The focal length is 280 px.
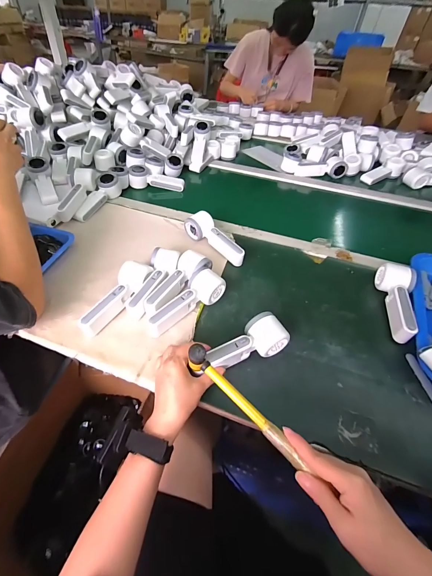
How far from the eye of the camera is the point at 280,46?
122.2 cm

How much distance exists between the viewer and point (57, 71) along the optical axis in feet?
2.99

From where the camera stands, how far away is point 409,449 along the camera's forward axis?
42.9 cm

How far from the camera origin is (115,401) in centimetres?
98.2

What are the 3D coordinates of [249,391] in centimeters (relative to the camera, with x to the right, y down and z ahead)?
(5.1, 15.8, 45.9)

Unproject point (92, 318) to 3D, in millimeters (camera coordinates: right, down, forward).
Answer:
(-209, 49, 464)

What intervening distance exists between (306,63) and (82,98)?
1265 millimetres

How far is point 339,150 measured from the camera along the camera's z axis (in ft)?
3.27

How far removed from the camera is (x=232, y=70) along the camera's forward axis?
1506mm

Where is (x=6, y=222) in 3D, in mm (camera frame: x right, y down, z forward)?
(-349, -109, 431)

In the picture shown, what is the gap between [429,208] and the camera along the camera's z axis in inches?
34.68

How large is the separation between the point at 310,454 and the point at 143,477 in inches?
7.75

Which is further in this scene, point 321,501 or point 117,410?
point 117,410

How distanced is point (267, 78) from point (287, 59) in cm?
13.2

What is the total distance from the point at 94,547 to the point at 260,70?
1898mm

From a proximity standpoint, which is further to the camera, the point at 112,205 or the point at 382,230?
the point at 382,230

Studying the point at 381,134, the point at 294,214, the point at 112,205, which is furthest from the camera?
the point at 381,134

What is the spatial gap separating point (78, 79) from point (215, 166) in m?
0.55

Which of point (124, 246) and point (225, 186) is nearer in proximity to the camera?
point (124, 246)

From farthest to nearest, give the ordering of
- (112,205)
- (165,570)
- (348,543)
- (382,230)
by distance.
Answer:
(382,230) → (112,205) → (165,570) → (348,543)

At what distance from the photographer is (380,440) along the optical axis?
0.43 metres

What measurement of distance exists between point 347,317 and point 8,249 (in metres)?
0.62

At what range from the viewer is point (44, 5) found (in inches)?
40.12
